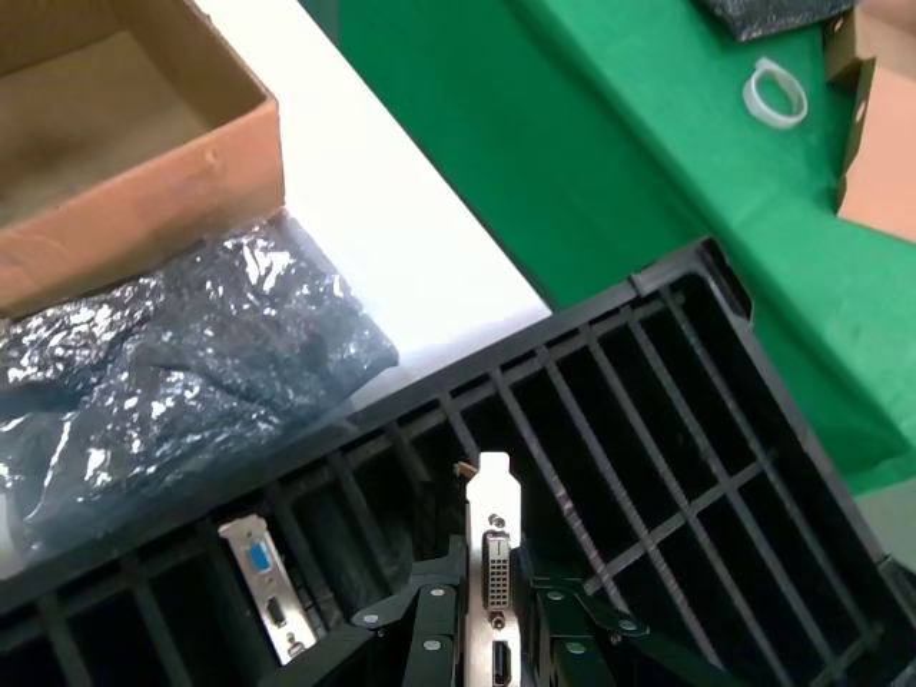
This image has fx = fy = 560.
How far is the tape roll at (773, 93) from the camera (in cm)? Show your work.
Actual size ≈ 9.4 cm
Edge pixels: (749, 79), (806, 117)
Size in pixels = √((806 − 749)² + (117 − 79)²) = 69 px
Distance from the camera = focal length × actual size / size in pixels = 560 × 9.4 / 69 = 76.3 cm
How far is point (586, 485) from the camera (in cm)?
38.1
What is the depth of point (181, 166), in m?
0.332
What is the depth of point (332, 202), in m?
0.517
